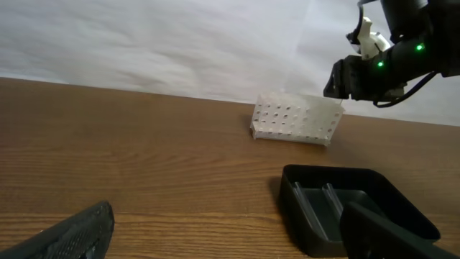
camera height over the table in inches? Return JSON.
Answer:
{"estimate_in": 10.0}
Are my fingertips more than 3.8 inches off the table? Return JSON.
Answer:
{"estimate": true}
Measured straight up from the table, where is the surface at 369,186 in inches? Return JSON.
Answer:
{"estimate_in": 0.8}
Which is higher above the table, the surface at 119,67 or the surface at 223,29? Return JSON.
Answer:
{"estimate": "surface at 223,29"}
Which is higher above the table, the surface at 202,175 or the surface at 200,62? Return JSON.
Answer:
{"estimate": "surface at 200,62"}
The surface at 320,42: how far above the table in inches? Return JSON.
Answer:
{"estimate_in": 7.6}
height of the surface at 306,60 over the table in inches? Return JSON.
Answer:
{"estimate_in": 5.6}
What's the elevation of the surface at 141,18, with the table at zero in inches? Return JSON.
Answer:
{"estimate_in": 6.9}
